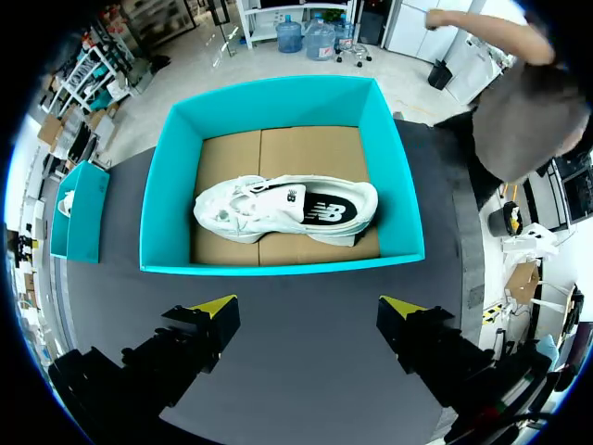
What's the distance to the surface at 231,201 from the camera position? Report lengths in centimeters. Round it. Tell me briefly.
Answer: From the viewpoint of this photo, the surface at 231,201 is 25 cm away.
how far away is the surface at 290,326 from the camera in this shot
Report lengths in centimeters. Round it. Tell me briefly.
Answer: Relative to the camera, the surface at 290,326 sits at a depth of 31 cm.
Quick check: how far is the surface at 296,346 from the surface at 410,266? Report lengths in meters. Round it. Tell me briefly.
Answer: The distance separating the surface at 296,346 and the surface at 410,266 is roughly 0.26 m.
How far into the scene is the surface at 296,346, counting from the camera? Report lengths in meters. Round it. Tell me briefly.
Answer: The distance between the lens and the surface at 296,346 is 0.30 m.
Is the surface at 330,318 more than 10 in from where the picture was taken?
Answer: yes
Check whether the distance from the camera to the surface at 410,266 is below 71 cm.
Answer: yes
